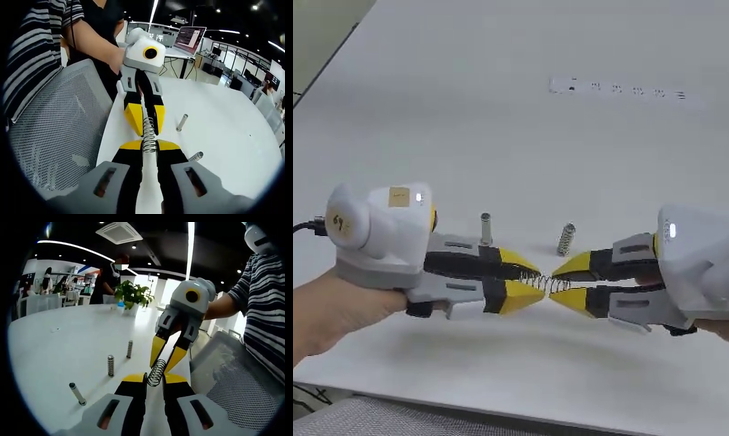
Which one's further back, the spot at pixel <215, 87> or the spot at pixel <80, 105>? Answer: The spot at pixel <215, 87>
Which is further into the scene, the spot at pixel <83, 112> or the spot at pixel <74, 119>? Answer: The spot at pixel <83, 112>
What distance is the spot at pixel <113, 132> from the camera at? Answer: 22.5cm
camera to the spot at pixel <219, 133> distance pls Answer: 25.0cm
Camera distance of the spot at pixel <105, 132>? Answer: 22.1cm
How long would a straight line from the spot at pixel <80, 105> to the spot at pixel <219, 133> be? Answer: 43.9cm
